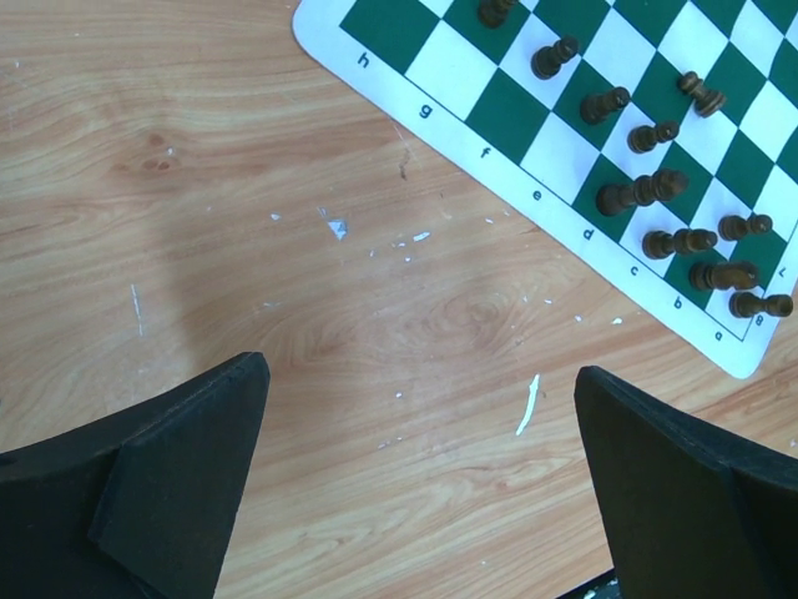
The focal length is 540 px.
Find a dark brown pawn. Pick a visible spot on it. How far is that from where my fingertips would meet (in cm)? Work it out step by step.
Where the fingertips would meet: pixel (417, 371), depth ≈ 14.9 cm
Dark brown pawn: pixel (600, 105), depth ≈ 28.4 cm
Ahead = object depth - fingertip depth = 28.4 - 14.9 = 13.5 cm
Right of the fingertips ≈ 9.6 cm
Down from the fingertips ≈ -12.4 cm
Total distance = sqrt(ahead^2 + right^2 + down^2) = sqrt(13.5^2 + 9.6^2 + (-12.4)^2) = 20.7 cm
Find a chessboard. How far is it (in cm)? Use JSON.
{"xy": [794, 56], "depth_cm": 34.5}
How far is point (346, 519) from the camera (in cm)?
25.9
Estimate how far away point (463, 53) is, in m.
0.27
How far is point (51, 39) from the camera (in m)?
0.22
